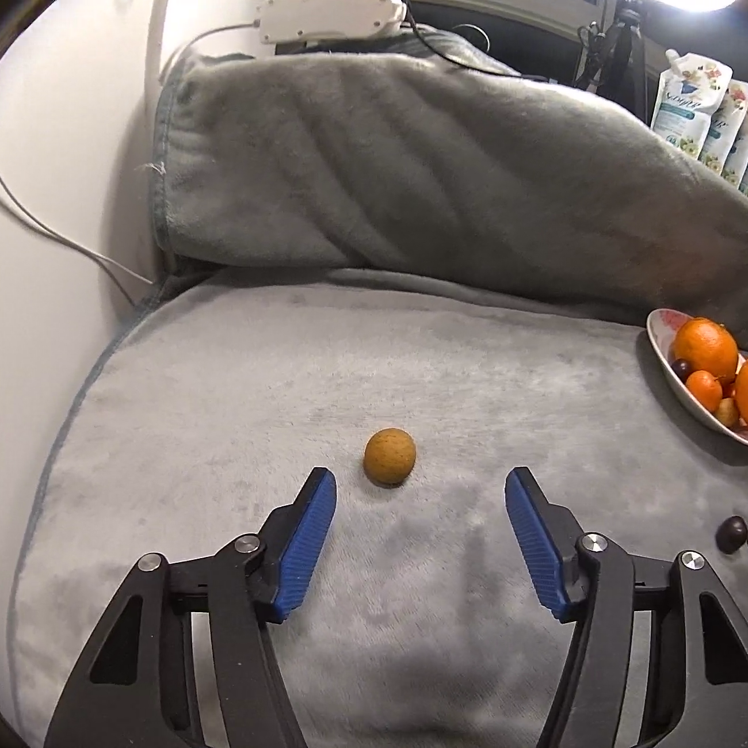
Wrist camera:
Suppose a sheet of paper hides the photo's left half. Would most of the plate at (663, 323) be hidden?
no

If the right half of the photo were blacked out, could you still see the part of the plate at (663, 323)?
no

